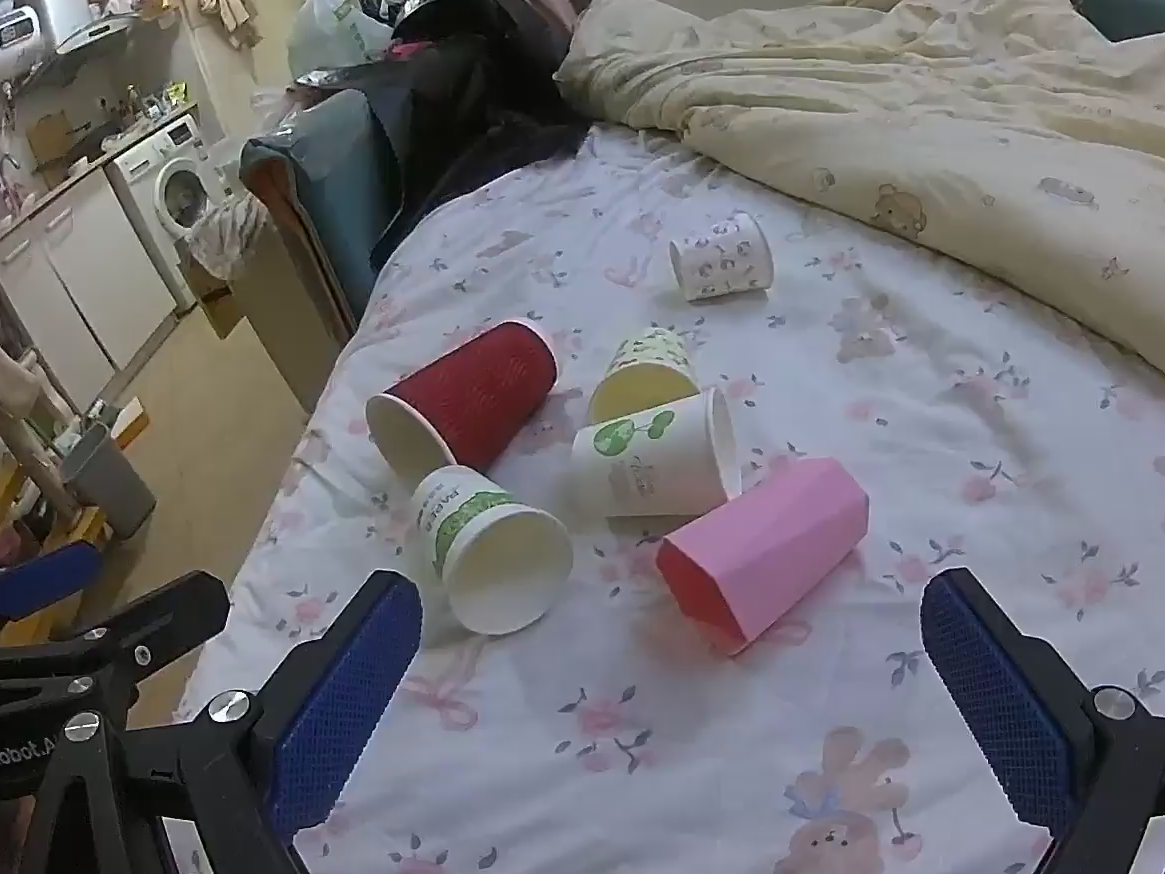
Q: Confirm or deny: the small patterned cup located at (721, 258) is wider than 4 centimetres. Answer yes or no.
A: Yes
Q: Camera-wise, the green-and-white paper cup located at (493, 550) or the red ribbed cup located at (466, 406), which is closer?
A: The green-and-white paper cup, it seems.
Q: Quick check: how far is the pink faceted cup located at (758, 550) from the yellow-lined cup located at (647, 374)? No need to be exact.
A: Estimated: 13 centimetres.
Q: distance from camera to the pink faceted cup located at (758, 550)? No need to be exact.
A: Its depth is about 26 centimetres.
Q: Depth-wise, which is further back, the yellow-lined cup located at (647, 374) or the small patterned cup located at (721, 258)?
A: The small patterned cup.
